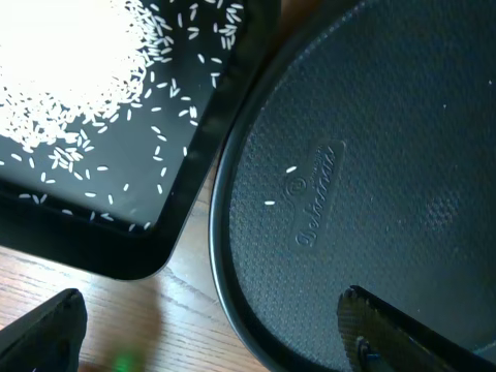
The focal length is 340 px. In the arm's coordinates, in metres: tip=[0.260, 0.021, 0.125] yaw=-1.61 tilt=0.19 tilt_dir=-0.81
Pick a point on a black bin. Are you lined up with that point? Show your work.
Black bin: pixel (180, 207)
Going straight down, the gripper lands at: (186, 177)
Error right in the picture ≈ -0.004 m
Error up in the picture ≈ -0.017 m
Picture right, in the arm's axes = (cos(yaw), sin(yaw)) = (cos(-1.61), sin(-1.61)) = (-0.039, -0.999)
Picture up, in the arm's axes = (-sin(yaw), cos(yaw)) = (0.999, -0.039)
Move = error right · picture right + error up · picture up = -0.004 · (-0.039, -0.999) + (-0.017) · (0.999, -0.039) = (-0.017, 0.005) m
Goal = tip + move = (0.260, 0.021) + (-0.017, 0.005) = (0.243, 0.026) m
Distance to move = √((-0.017)² + 0.005²) = 0.018 m
Lined up (within 0.02 m)? 0.018 < 0.02, so yes
